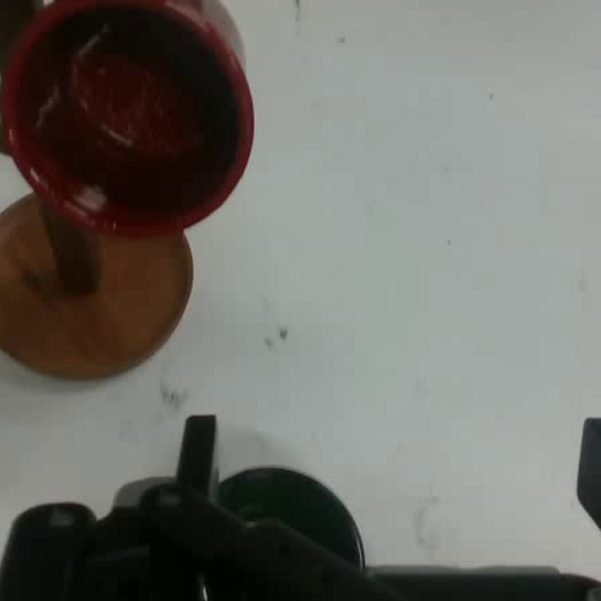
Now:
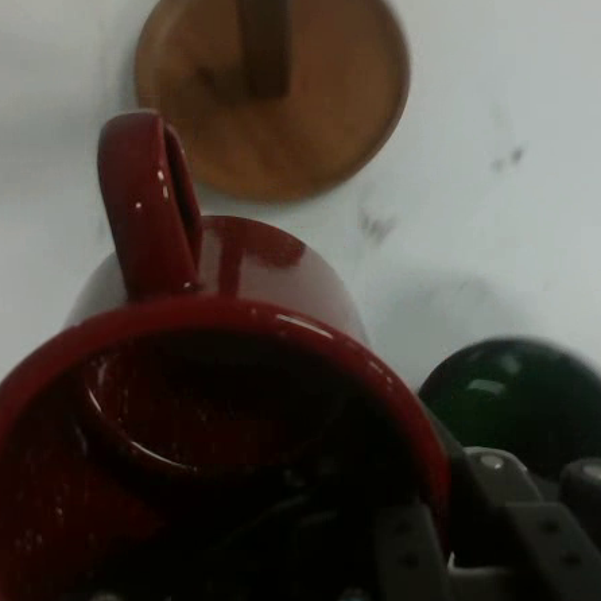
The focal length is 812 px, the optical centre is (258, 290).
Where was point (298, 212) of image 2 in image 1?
[109, 386]
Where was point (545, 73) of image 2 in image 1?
[301, 272]
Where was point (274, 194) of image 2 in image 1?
[83, 371]
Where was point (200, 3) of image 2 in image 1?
[24, 225]
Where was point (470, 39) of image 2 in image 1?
[244, 248]
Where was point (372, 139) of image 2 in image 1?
[165, 324]
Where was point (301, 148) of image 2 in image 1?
[107, 333]
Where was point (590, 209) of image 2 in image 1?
[342, 373]
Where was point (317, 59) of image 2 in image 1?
[120, 265]
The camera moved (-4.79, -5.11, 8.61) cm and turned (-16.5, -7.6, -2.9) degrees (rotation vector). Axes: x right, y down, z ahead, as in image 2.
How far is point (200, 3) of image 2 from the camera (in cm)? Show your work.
Match in image 1: (24, 225)
Lens distortion: small
Corrected for the turn = (24, 225) rotated by (16.5, 7.6, 2.9) degrees = (136, -27)
Shift in x = 136 - 200 = -64 px
Pixels from centre = 136 - 258 = -122 px
Depth = (focal length * move right - pixels from centre * move ahead) / shift = (812 * (-4.79) - (-122) * 8.61) / (-64) = (-3889.48 - (-1050.42)) / (-64) = -2839.06 / (-64) = 44.4 cm
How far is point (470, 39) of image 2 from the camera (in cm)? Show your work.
Match in image 1: (244, 248)
Lens distortion: small
Corrected for the turn = (244, 248) rotated by (16.5, 7.6, 2.9) degrees = (364, 4)
Shift in x = 364 - 470 = -106 px
Pixels from centre = 364 - 258 = 106 px
Depth = (focal length * move right - pixels from centre * move ahead) / shift = (812 * (-4.79) - 106 * 8.61) / (-106) = (-3889.48 - 912.66) / (-106) = -4802.14 / (-106) = 45.3 cm
